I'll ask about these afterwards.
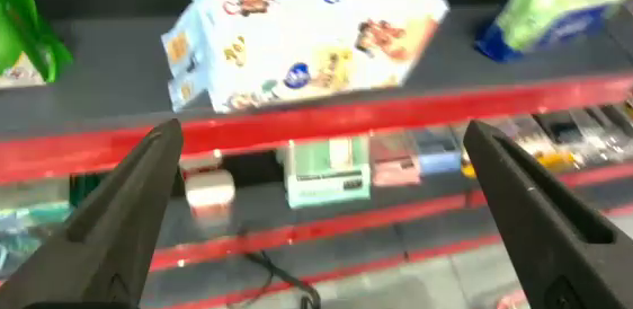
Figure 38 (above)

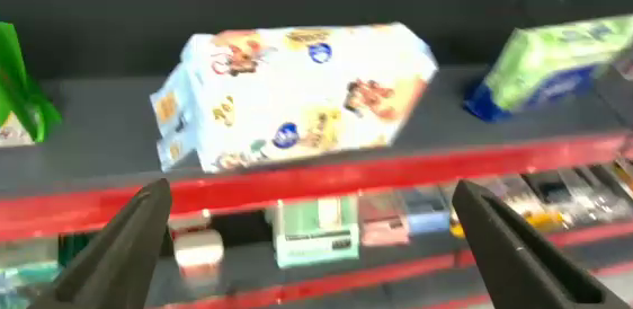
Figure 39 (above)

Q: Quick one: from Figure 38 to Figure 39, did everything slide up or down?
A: down
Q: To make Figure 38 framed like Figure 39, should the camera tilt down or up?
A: up
